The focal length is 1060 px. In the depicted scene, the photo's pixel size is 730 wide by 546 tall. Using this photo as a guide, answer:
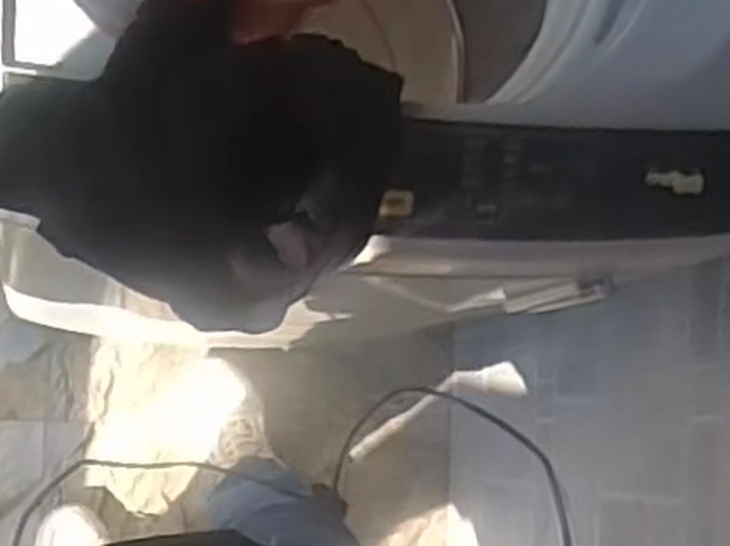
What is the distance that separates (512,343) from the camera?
1.381 metres

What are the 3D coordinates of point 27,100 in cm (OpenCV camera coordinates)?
(-18.7, -9.7, 57.5)

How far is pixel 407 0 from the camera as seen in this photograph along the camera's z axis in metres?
1.130

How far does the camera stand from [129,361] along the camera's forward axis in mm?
1383

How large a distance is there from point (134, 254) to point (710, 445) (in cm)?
58.3

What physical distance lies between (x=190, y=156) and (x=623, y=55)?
0.330 metres

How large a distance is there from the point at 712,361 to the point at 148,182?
1.887 ft

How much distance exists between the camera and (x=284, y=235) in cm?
59.0

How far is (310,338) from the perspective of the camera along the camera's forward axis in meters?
1.458

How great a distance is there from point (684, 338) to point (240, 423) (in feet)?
1.814

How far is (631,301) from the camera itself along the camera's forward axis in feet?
3.536

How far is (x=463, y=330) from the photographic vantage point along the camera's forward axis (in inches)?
58.72

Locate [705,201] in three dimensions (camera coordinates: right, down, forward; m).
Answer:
(0.206, -0.042, 0.718)

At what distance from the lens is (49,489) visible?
1.318 metres

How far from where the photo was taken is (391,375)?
1459mm

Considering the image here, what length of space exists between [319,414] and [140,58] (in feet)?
3.109

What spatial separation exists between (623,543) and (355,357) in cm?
47.3

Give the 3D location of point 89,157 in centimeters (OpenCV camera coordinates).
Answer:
(-15.1, -6.4, 57.5)
